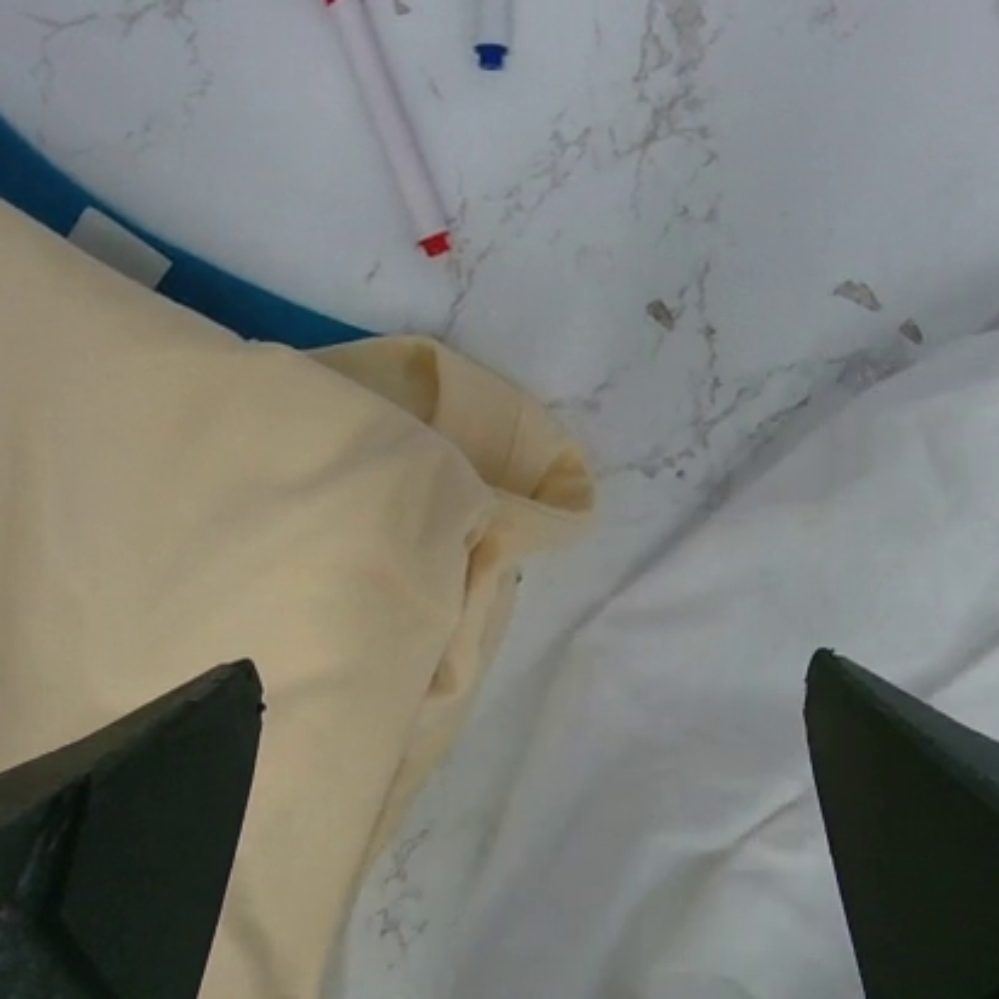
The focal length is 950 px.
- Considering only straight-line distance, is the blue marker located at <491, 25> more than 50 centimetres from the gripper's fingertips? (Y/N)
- N
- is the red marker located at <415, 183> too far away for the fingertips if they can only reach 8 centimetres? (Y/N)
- Y
